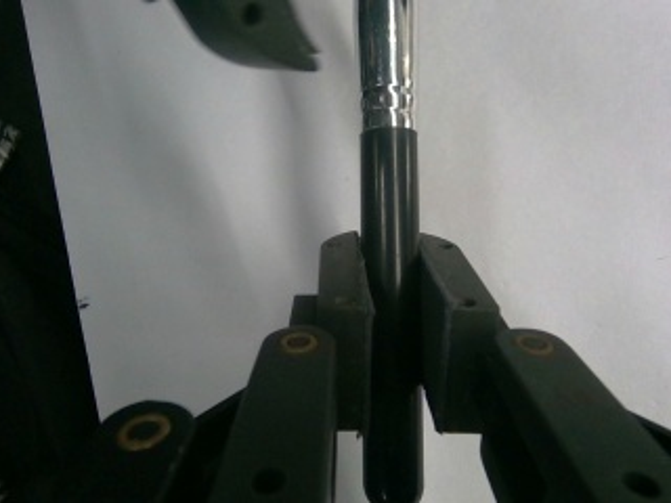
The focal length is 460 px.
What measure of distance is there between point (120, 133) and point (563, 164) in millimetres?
150

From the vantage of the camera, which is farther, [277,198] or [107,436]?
[277,198]

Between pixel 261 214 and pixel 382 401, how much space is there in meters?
0.079

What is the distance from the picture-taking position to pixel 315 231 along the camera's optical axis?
14.7 centimetres

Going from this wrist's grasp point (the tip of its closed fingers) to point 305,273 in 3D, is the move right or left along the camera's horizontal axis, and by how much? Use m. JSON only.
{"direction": "left", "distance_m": 0.020}

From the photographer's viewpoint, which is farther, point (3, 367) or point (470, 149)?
point (3, 367)

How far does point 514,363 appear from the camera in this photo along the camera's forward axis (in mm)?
66

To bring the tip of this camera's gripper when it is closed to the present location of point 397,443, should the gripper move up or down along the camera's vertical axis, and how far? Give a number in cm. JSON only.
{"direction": "down", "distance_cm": 3.1}

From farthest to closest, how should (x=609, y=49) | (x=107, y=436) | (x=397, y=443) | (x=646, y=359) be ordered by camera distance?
(x=609, y=49) > (x=646, y=359) > (x=397, y=443) > (x=107, y=436)

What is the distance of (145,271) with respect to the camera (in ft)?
0.468

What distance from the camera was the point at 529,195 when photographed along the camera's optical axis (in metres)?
0.152

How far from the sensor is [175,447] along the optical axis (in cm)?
5.4

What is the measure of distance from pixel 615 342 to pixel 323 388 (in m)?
0.122

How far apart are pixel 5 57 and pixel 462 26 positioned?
23.1 cm

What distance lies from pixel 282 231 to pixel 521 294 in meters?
0.079

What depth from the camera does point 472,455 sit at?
0.132 meters

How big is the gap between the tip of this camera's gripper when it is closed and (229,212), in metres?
0.060

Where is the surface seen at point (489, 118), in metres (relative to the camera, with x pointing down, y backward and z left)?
(-0.047, -0.158, -0.054)

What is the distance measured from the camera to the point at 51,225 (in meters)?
0.225

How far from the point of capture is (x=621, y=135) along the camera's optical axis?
15.9cm

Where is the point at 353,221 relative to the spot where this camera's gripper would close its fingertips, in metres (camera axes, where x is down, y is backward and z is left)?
(-0.016, -0.036, 0.005)

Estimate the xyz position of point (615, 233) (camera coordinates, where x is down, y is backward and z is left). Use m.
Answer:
(-0.006, -0.150, -0.094)

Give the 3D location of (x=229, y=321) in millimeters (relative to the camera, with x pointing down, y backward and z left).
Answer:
(21, -140, 32)

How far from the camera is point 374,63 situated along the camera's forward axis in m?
0.087

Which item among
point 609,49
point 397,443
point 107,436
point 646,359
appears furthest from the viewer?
point 609,49

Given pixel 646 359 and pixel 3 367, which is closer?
pixel 646 359
